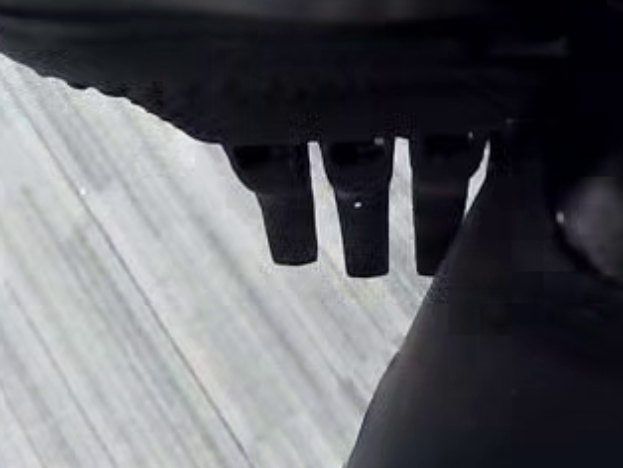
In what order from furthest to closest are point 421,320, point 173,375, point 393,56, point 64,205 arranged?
point 64,205 > point 173,375 > point 421,320 > point 393,56

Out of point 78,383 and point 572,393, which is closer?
point 572,393

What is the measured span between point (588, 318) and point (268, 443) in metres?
0.589

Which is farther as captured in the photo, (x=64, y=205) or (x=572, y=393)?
(x=64, y=205)

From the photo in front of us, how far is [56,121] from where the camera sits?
77.8cm

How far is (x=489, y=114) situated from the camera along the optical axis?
0.195ft

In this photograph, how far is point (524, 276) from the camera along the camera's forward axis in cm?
6.1

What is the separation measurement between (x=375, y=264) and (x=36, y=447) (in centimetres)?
63.1

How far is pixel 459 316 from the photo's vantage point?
0.227 feet

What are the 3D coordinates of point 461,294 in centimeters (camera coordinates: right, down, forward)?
(1.8, 0.7, 6.8)

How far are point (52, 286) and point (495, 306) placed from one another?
72.5cm

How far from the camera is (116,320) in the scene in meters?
0.690

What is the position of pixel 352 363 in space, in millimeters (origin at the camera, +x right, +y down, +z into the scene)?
(42, 132, 604)

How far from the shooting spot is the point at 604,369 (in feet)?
0.196

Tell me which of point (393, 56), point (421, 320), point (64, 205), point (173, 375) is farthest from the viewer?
point (64, 205)

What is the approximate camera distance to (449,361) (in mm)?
72

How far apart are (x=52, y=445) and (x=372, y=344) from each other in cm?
35.6

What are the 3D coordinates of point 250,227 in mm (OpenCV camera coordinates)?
(-63, -6, 676)

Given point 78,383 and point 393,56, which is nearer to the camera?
point 393,56

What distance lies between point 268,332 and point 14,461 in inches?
11.93

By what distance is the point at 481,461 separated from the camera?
0.238ft

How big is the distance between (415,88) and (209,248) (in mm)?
635

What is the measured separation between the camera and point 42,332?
0.710 meters
